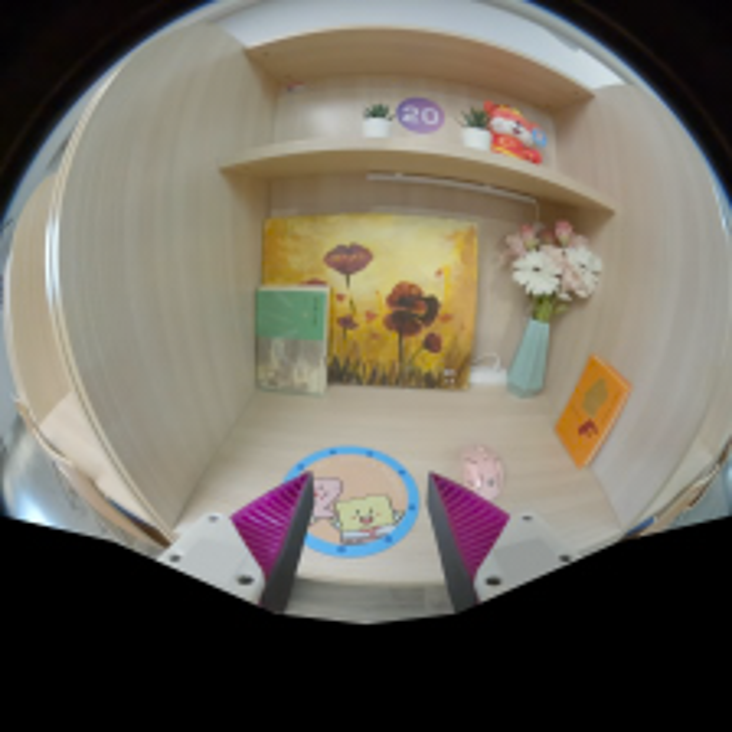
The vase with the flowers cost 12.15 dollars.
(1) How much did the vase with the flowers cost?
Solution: 12.15 dollars
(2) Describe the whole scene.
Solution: A gripper with two purple and black fingers reaches into a pale wooden cubby with a shelf above. A flower painting, a book, a vase of flowers and an orange card stand around the desk, and a round mat with cartoon characters lies near the gripper. The shelf holds two small potted plants, a purple disc and a red figure.
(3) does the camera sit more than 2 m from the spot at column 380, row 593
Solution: no
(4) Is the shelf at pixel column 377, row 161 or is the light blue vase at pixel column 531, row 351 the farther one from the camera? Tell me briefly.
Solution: The light blue vase is further away.
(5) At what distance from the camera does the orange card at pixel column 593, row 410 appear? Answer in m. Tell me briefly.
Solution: I'd estimate 0.406 m.
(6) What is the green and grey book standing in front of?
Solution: It is standing in front of the yellow painting of flowers.
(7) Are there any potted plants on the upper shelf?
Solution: Yes, there are small potted plants on the upper shelf.
